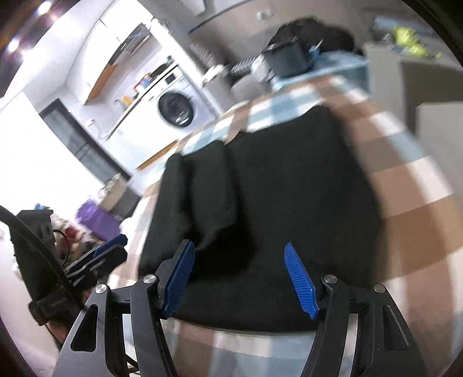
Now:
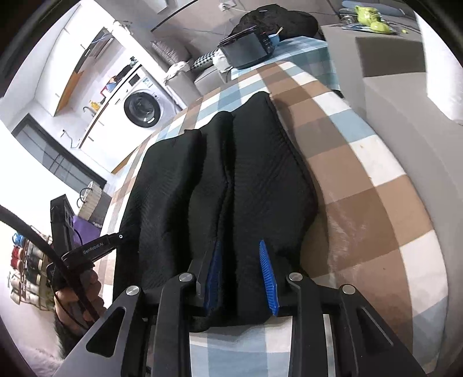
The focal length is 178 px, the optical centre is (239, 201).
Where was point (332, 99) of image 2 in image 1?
[391, 118]
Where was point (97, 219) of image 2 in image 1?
[119, 212]
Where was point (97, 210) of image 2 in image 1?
[119, 203]
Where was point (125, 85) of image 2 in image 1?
[160, 83]
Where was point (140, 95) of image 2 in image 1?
[174, 95]
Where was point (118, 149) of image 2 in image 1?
[147, 146]
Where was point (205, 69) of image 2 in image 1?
[242, 76]
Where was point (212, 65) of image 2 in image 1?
[249, 73]
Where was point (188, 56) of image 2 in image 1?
[224, 62]
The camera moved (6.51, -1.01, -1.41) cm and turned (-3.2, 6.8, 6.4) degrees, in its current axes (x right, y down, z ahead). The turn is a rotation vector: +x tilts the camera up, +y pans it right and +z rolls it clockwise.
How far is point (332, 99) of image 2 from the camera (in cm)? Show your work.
Same point in image 1: (391, 118)
Lens distortion: too large to triangulate
Estimated depth ≈ 24.4 cm
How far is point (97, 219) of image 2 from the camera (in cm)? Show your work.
Same point in image 1: (119, 212)
Lens distortion: too large to triangulate
Estimated depth ≈ 137.6 cm
